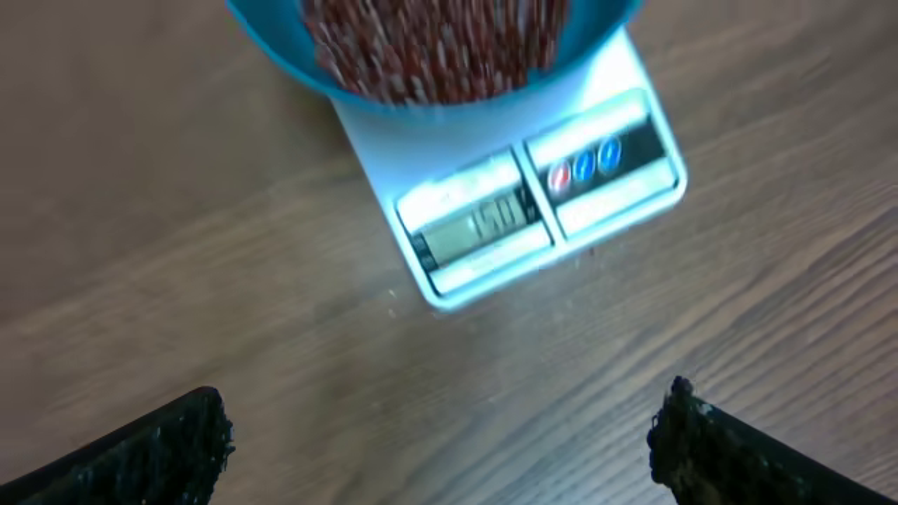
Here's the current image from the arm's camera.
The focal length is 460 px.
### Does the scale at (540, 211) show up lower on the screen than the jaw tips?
No.

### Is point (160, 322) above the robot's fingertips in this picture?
Yes.

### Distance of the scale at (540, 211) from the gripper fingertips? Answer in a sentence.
The scale at (540, 211) is located 16.1 cm from the end effector's fingertips.

